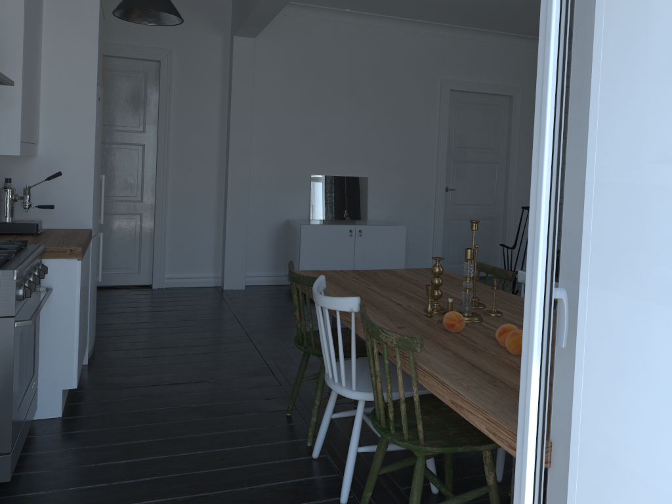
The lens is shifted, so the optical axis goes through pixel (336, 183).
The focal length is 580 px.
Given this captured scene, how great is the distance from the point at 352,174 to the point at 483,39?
2414 millimetres

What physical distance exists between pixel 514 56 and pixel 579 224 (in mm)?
8969

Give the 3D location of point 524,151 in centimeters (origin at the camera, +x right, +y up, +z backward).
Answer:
(244, 41, -749)

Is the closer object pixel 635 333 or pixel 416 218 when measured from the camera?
pixel 416 218

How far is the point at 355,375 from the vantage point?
7.66ft

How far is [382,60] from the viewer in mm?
6770

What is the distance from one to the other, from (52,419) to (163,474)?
85cm

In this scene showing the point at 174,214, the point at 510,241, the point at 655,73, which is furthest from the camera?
the point at 655,73

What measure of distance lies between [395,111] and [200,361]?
3.96m

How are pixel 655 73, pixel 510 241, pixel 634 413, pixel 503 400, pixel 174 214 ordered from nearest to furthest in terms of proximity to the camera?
pixel 503 400 → pixel 174 214 → pixel 510 241 → pixel 634 413 → pixel 655 73

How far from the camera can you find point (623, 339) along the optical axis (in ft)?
47.0

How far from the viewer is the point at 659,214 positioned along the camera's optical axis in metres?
14.8

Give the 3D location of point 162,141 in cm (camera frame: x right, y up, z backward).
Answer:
(-179, 43, -596)

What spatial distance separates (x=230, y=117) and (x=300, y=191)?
3.80 ft

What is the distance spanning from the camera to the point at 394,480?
2.51 metres

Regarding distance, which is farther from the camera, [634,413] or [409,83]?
[634,413]

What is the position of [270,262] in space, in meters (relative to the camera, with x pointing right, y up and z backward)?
(-0.73, -0.88, -6.42)

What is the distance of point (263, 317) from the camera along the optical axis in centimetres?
506

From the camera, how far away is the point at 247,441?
2796 mm

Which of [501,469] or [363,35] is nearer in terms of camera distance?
[501,469]

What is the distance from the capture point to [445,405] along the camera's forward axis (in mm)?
2234

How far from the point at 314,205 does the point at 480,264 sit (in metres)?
3.30

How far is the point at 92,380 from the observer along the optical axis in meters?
3.46
